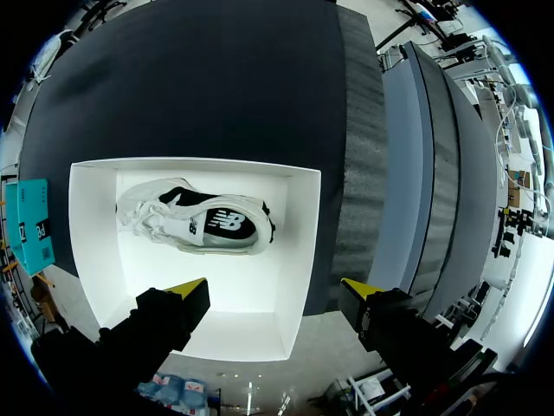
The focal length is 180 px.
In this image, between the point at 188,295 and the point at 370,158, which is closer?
the point at 188,295

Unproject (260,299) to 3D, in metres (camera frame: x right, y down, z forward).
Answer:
(-0.031, 0.187, 0.362)

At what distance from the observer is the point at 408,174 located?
1.526 ft

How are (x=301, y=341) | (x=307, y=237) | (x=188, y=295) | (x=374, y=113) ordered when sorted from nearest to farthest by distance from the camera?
1. (x=188, y=295)
2. (x=307, y=237)
3. (x=374, y=113)
4. (x=301, y=341)

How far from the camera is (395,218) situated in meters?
0.475

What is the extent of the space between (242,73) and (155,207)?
1.001 feet

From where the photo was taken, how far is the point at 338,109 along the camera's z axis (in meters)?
0.334

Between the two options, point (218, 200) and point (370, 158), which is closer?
point (218, 200)

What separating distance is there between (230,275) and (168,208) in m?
0.185

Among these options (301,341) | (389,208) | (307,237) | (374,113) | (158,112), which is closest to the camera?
(307,237)

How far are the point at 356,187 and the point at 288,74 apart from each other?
286 millimetres

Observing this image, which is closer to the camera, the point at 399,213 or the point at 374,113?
the point at 374,113

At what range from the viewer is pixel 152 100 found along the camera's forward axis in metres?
0.267

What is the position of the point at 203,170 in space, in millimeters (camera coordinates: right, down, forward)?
(-124, -73, 295)

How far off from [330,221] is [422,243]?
1.316 feet

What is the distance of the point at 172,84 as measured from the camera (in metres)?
0.269

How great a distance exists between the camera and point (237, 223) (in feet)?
0.949

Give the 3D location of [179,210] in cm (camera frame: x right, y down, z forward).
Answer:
(-13.3, -0.3, 23.0)

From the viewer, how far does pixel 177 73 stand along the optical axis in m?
0.265

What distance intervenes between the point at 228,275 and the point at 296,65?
47.0cm

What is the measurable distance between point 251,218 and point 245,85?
267 millimetres

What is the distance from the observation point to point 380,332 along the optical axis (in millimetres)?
53

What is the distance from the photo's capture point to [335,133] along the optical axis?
13.39 inches
